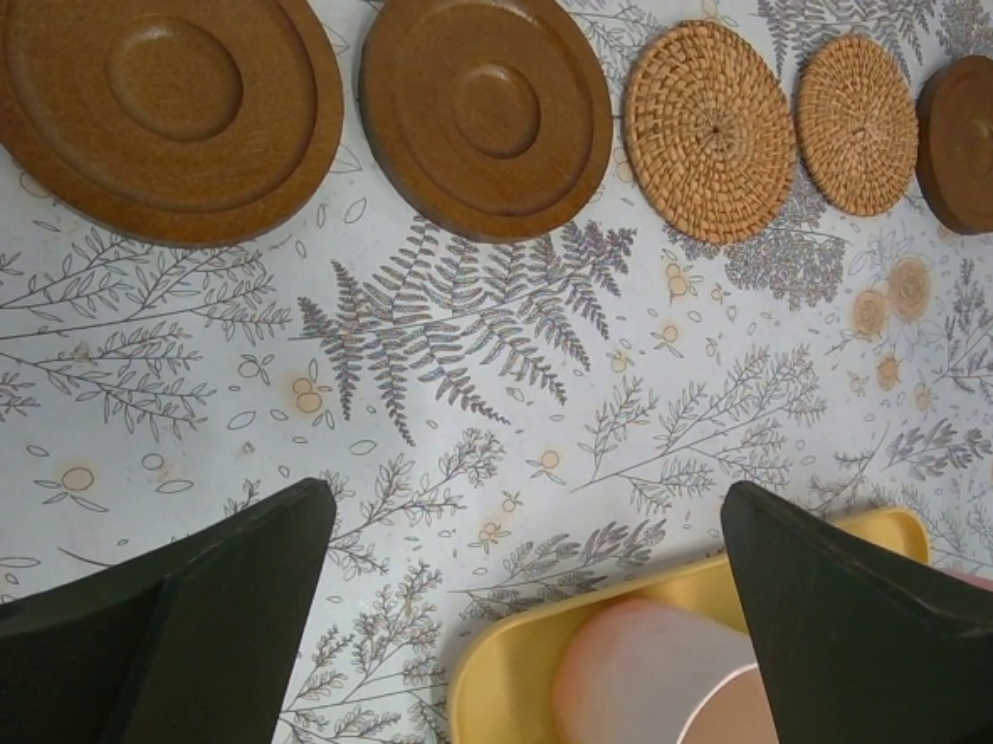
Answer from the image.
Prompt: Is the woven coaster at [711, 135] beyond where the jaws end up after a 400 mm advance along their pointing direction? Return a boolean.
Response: False

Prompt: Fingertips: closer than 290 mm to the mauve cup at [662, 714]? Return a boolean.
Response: True

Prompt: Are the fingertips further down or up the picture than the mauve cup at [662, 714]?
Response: Up

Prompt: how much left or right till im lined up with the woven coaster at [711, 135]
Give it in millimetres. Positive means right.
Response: +88

